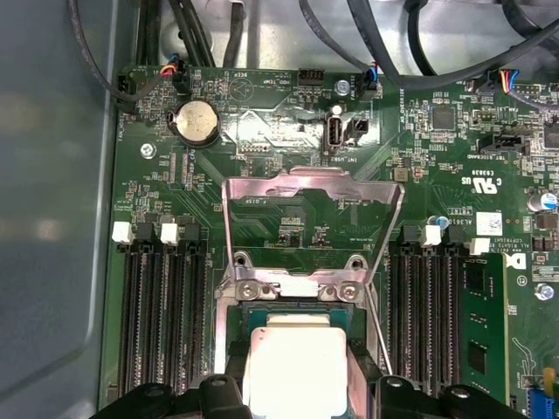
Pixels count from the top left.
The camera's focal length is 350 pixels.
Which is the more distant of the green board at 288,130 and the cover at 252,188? green board
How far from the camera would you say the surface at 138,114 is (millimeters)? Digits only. 170
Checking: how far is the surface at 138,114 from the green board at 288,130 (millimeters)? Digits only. 74
